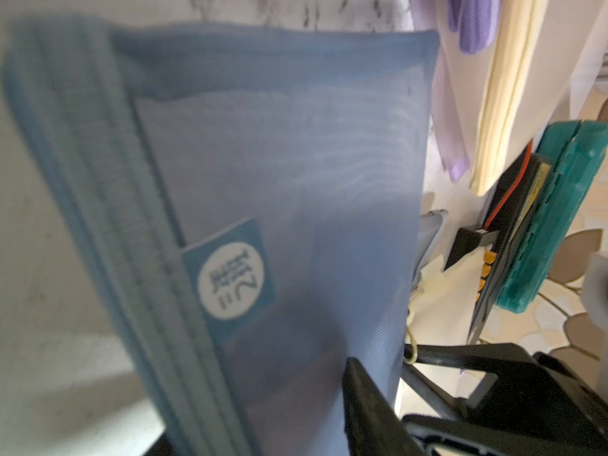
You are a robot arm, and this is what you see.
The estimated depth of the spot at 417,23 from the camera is 4 inches.
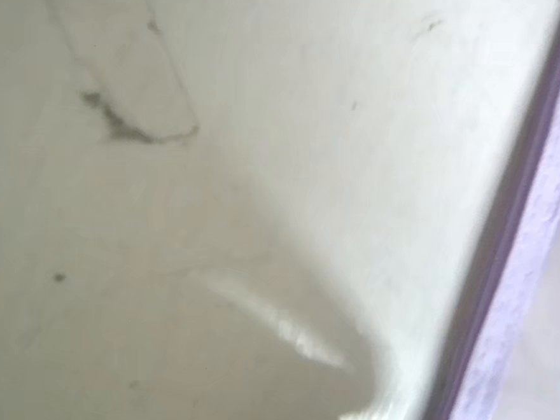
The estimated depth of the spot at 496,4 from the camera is 3 inches.
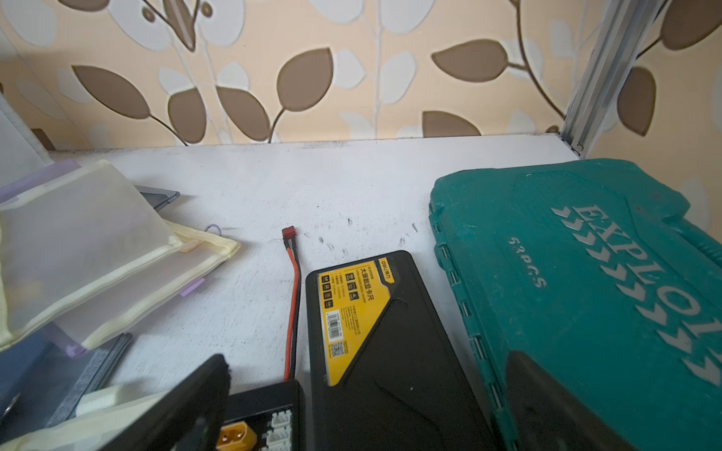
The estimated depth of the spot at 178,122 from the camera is 18 inches.
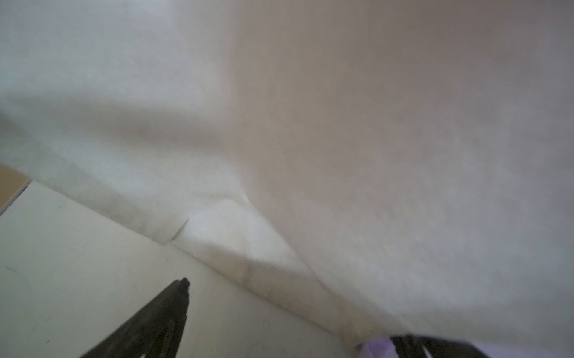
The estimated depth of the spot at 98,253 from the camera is 6 inches.
